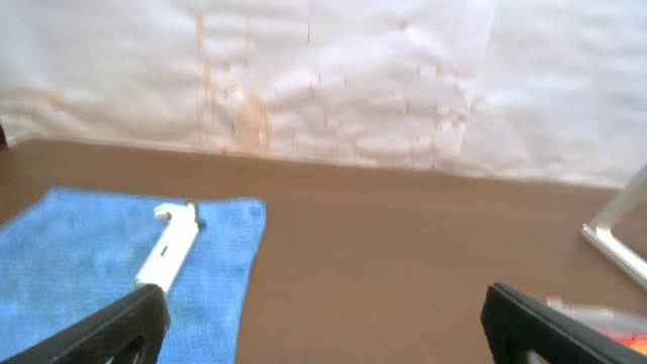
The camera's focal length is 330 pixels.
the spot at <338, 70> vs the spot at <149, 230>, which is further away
The spot at <338, 70>
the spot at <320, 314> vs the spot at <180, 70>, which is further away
The spot at <180, 70>
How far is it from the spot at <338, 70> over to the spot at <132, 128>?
~39.0 centimetres
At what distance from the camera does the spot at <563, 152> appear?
~61.8 centimetres
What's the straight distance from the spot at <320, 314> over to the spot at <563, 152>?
~58.7 centimetres
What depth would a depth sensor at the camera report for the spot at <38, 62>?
~55.5 centimetres
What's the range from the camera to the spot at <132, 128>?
~60.4 centimetres
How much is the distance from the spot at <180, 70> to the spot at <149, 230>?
~30.2 centimetres
